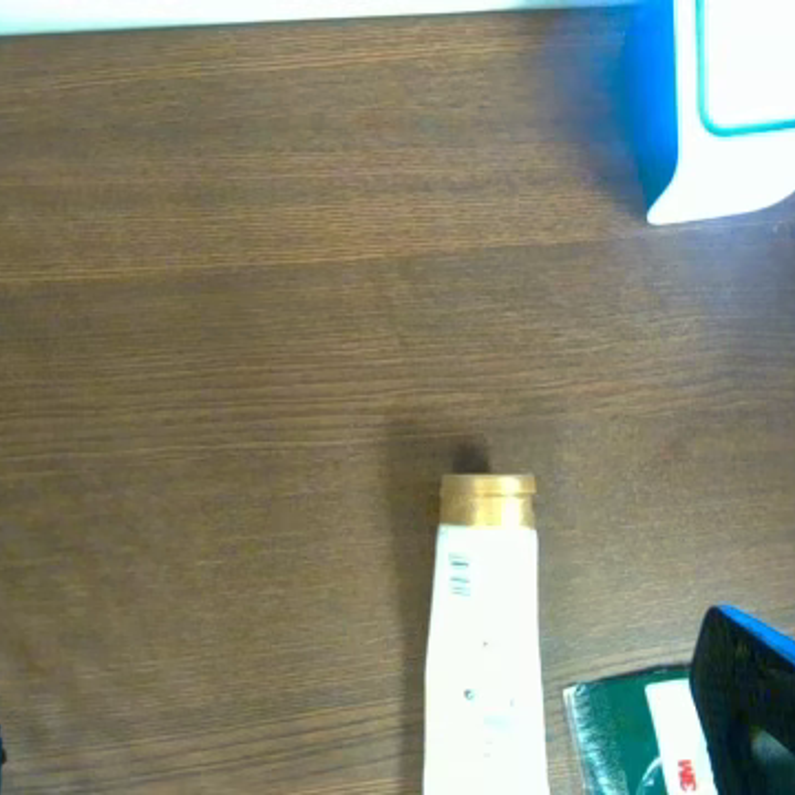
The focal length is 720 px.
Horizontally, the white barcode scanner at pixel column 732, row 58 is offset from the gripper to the right.
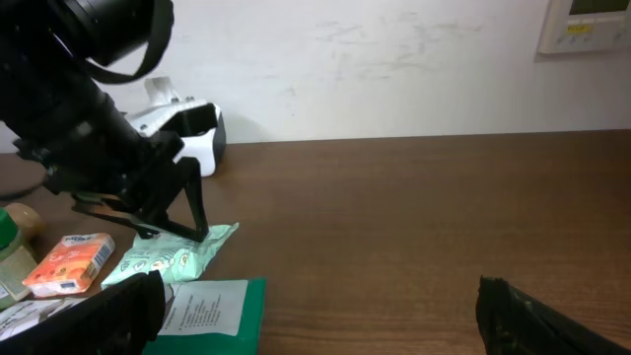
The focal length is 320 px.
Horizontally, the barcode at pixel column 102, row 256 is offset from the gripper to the left.
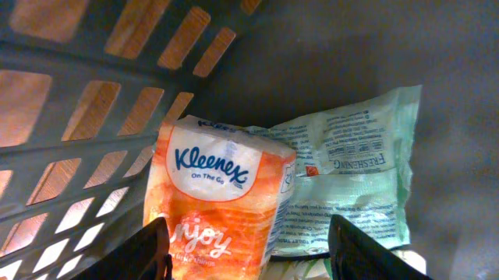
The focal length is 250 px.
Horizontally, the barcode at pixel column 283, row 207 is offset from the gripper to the right.
